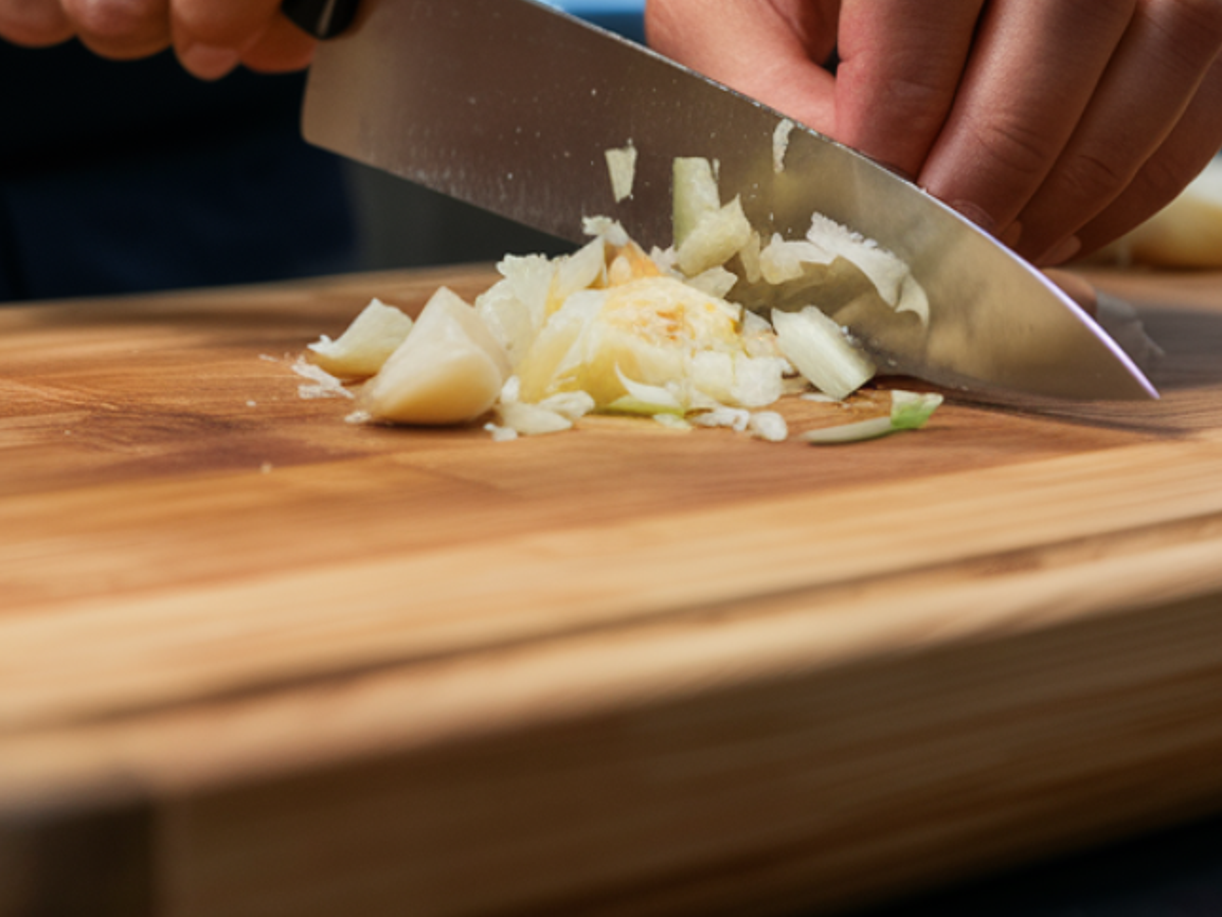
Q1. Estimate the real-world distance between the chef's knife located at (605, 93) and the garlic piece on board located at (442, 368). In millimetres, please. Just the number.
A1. 96

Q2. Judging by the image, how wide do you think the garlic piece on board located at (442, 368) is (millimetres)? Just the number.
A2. 19

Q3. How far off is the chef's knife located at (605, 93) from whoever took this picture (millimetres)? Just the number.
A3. 689

